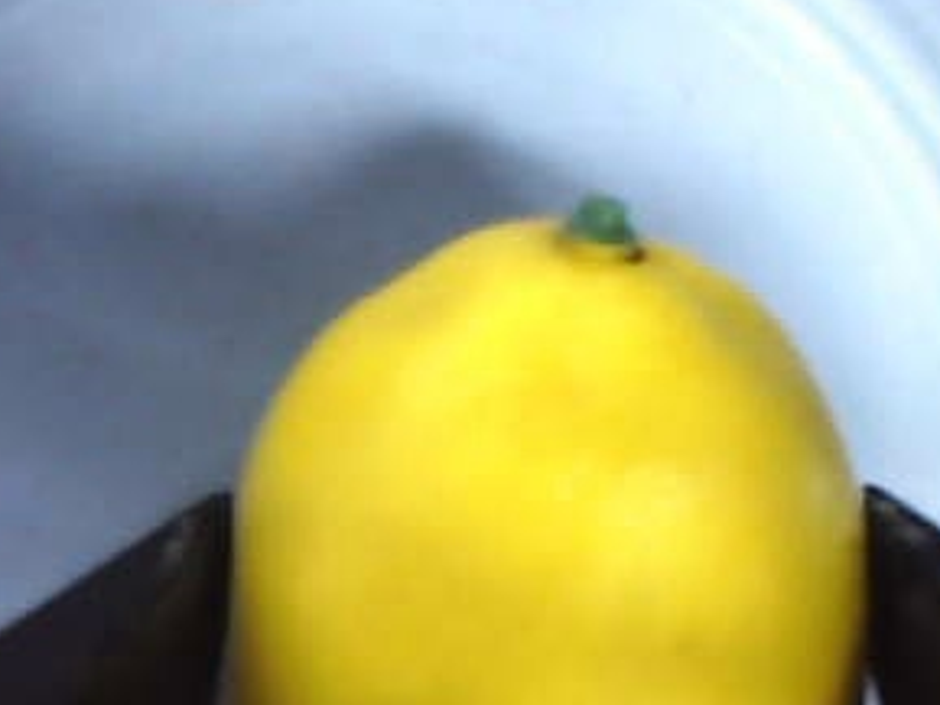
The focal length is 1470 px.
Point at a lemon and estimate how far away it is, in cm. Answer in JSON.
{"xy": [554, 589], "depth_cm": 10.7}
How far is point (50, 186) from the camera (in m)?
0.190
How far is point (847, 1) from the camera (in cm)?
19.6
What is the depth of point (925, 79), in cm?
19.6
